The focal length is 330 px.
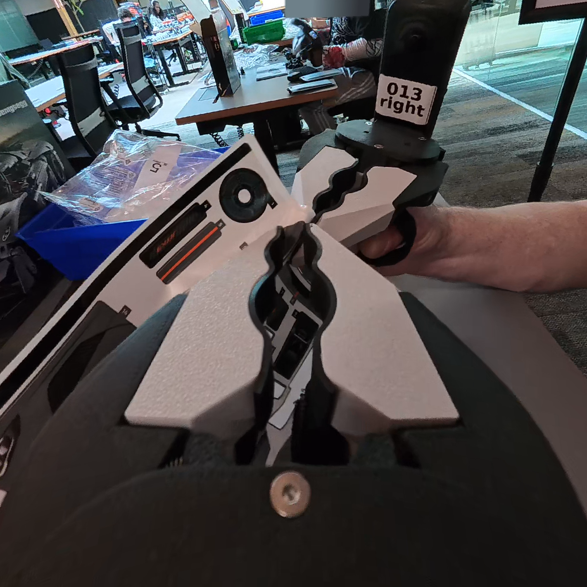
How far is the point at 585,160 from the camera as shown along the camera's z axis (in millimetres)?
1803

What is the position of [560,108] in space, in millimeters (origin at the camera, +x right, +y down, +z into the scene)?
(599, -418, 708)

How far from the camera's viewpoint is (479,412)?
0.219ft

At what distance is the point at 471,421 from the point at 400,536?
0.089 feet

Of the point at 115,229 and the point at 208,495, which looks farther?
the point at 115,229

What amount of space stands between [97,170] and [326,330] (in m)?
0.562

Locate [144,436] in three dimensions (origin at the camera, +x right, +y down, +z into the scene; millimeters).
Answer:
(-27, 25, 63)

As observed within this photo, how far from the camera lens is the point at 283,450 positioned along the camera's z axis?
0.968ft

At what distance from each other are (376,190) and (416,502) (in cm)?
15.6

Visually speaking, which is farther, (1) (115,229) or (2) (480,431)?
(1) (115,229)

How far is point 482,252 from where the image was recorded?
33.1cm

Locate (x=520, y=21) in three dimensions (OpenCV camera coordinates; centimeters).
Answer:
(47.6, -57.3, 64.4)

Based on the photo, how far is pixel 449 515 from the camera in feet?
0.165

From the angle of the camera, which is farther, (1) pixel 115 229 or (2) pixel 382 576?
(1) pixel 115 229

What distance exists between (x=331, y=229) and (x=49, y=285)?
0.538 metres

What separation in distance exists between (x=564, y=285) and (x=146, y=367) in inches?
17.12

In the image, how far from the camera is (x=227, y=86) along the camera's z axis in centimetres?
158.3

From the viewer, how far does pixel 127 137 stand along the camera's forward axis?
539 millimetres

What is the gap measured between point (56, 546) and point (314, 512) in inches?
1.36

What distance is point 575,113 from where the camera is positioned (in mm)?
2209

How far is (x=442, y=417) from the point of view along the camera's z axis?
6.6 centimetres
